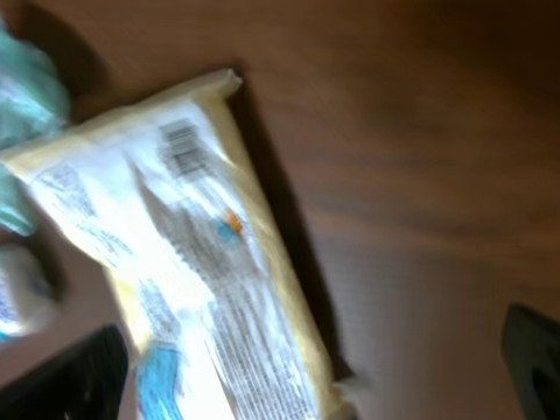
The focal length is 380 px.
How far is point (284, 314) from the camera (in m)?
0.199
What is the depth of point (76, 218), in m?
0.192
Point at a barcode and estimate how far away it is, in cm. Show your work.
Pixel: (186, 155)
Endpoints: (174, 124), (191, 173)
Apparent span = √((191 - 174)² + (173 - 124)²) = 52 px
True span ≈ 2.5 cm
Distance from the camera = focal length × true span / apparent span = 380 × 2.5 / 52 = 18.3 cm
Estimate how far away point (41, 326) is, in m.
0.242
